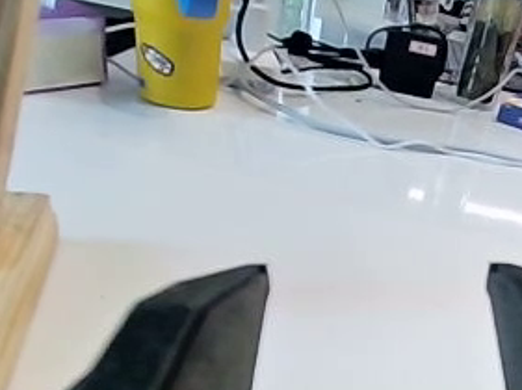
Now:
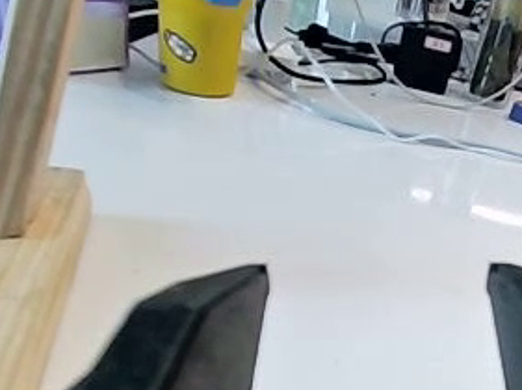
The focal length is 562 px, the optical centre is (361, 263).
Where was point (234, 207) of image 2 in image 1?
[210, 224]
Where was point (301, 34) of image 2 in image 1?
[285, 41]
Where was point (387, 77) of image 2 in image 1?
[373, 82]
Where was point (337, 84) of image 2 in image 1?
[319, 92]
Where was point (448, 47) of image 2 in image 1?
[433, 50]
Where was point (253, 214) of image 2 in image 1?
[229, 231]
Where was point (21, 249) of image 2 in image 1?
out of view
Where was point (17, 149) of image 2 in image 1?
out of view
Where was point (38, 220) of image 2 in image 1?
out of view
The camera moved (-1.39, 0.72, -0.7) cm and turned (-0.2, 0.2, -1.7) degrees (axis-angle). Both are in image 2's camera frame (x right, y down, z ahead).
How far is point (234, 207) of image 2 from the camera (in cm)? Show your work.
Same point in image 1: (210, 224)
Lens distortion: small
Corrected for the turn = (210, 224) rotated by (0.2, -0.2, 1.7) degrees = (209, 217)
Shift in x = 209 − 234 = -25 px
Pixels from centre = 209 − 361 = -152 px
Depth = (focal length × move right − pixels from centre × move ahead) ÷ shift = (562 × (-1.39) − (-152) × (-0.7)) ÷ (-25) = (-781.18 − 106.4) ÷ (-25) = -887.58 ÷ (-25) = 35.5 cm
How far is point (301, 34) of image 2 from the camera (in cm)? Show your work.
Same point in image 1: (285, 41)
Lens distortion: small
Corrected for the turn = (285, 41) rotated by (0.2, -0.2, 1.7) degrees = (290, 36)
Shift in x = 290 − 301 = -11 px
Pixels from centre = 290 − 361 = -71 px
Depth = (focal length × move right − pixels from centre × move ahead) ÷ shift = (562 × (-1.39) − (-71) × (-0.7)) ÷ (-11) = (-781.18 − 49.7) ÷ (-11) = -830.88 ÷ (-11) = 75.5 cm
